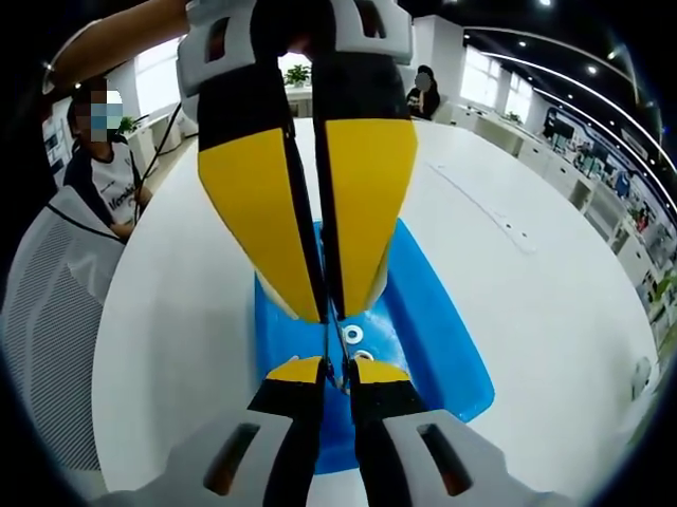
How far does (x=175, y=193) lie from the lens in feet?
1.043

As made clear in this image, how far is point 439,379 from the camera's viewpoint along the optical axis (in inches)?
5.27

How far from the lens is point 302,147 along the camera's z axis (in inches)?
17.57

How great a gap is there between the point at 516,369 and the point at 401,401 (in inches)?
6.57

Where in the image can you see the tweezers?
(344,344)

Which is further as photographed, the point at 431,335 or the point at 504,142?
the point at 504,142

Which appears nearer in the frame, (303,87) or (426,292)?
(426,292)

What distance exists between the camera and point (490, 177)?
1.373 feet

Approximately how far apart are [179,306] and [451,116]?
4160 millimetres

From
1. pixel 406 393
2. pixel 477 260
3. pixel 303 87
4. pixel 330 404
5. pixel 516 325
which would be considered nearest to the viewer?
pixel 406 393

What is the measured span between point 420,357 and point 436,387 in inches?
1.08

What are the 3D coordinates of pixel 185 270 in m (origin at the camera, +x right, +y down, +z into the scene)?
(-0.170, 0.013, 0.203)

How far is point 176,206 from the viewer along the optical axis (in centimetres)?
28.8

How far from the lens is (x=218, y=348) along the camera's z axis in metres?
0.152

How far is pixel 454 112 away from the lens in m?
2.632

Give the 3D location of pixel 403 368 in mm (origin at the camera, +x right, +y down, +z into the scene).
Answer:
(47, 82, 149)

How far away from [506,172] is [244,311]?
0.693 meters

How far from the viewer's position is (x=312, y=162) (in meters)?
0.386
